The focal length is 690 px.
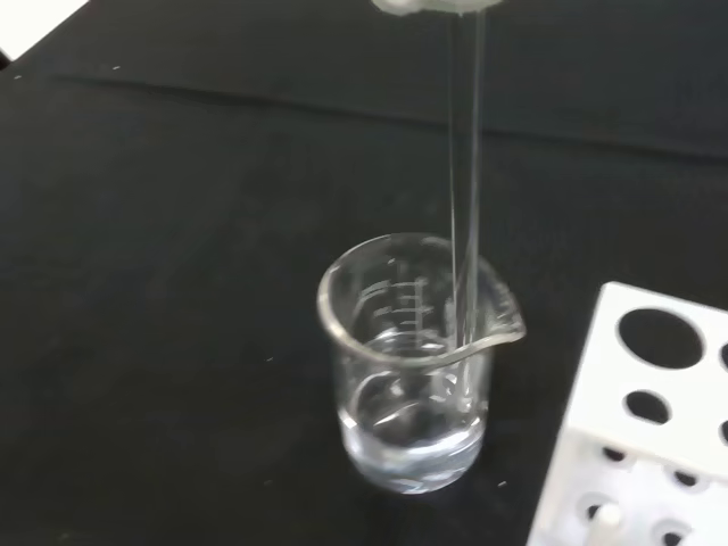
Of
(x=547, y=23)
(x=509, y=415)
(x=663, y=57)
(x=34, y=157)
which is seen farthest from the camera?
(x=547, y=23)

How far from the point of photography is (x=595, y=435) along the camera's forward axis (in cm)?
22.9

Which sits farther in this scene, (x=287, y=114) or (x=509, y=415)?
(x=287, y=114)

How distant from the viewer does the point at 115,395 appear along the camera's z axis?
348 millimetres

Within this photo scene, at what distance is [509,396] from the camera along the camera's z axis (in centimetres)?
33.9

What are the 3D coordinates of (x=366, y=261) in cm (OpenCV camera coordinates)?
(0.0, -0.5, 28.2)

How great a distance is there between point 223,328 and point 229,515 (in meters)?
0.107

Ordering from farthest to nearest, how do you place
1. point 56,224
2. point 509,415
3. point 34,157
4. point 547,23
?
point 547,23, point 34,157, point 56,224, point 509,415

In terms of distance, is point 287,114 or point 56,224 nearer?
point 56,224

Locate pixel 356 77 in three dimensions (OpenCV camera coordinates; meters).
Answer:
(-0.008, -0.155, 0.550)

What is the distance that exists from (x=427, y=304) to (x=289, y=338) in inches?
3.82

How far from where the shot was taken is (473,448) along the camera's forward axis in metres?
0.300

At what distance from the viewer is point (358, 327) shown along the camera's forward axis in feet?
0.983

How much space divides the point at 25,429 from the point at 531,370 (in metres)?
0.248

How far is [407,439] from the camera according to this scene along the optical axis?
0.899 ft

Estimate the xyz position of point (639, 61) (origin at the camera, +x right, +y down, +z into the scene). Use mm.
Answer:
(213, -166, 549)

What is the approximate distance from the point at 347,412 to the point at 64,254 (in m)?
0.232

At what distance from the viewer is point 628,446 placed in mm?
226

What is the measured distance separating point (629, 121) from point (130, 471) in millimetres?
395

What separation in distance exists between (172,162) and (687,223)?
1.099 ft

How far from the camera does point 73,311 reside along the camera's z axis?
388mm

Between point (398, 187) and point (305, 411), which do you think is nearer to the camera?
point (305, 411)

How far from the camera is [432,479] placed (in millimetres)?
299
